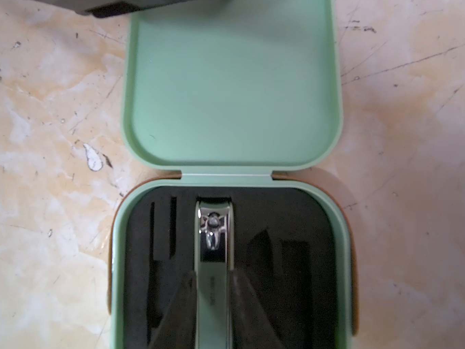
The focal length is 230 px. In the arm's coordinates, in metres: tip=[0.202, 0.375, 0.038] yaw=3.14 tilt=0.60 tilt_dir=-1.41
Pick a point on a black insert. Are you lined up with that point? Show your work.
Black insert: at (271, 215)
Where the gripper would land if lowered straight down: (213, 278)
Offset right in the image ≈ 0.028 m
Offset up in the image ≈ 0.029 m
Image right, in the arm's axes = (cos(yaw), sin(yaw)) = (cos(3.14), sin(3.14)) = (-1.000, 0.002)
Image up, in the arm's axes = (-sin(yaw), cos(yaw)) = (-0.002, -1.000)
Move = offset right × image right + offset up × image up = 0.028 × (-1.000, 0.002) + 0.029 × (-0.002, -1.000) = (-0.028, -0.029) m
Target = tip + move = (0.202, 0.375) + (-0.028, -0.029) = (0.174, 0.346) m
Distance to move = √((-0.028)² + (-0.029)²) = 0.040 m
Lined up (within 0.02 m)? 0.040 ≥ 0.02, so no
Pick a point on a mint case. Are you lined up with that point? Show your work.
Mint case: at (341, 260)
Where the gripper would land if lowered straight down: (213, 278)
Offset right in the image ≈ 0.062 m
Offset up in the image ≈ 0.008 m
Image right, in the arm's axes = (cos(yaw), sin(yaw)) = (cos(3.14), sin(3.14)) = (-1.000, 0.002)
Image up, in the arm's axes = (-sin(yaw), cos(yaw)) = (-0.002, -1.000)
Move = offset right × image right + offset up × image up = 0.062 × (-1.000, 0.002) + 0.008 × (-0.002, -1.000) = (-0.062, -0.008) m
Target = tip + move = (0.202, 0.375) + (-0.062, -0.008) = (0.140, 0.367) m
Distance to move = √((-0.062)² + (-0.008)²) = 0.063 m
Lined up (within 0.02 m)? 0.063 ≥ 0.02, so no
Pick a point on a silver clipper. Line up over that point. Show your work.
Silver clipper: at (214, 243)
Where the gripper would land if lowered straight down: (213, 278)
Offset right in the image ≈ 0.000 m
Offset up in the image ≈ 0.016 m
Image right, in the arm's axes = (cos(yaw), sin(yaw)) = (cos(3.14), sin(3.14)) = (-1.000, 0.002)
Image up, in the arm's axes = (-sin(yaw), cos(yaw)) = (-0.002, -1.000)
Move = offset right × image right + offset up × image up = 0.000 × (-1.000, 0.002) + 0.016 × (-0.002, -1.000) = (0.000, -0.016) m
Target = tip + move = (0.202, 0.375) + (0.000, -0.016) = (0.202, 0.359) m
Distance to move = √(0.000² + (-0.016)²) = 0.016 m
Lined up to begin with (within 0.02 m)? 0.016 < 0.02, so yes
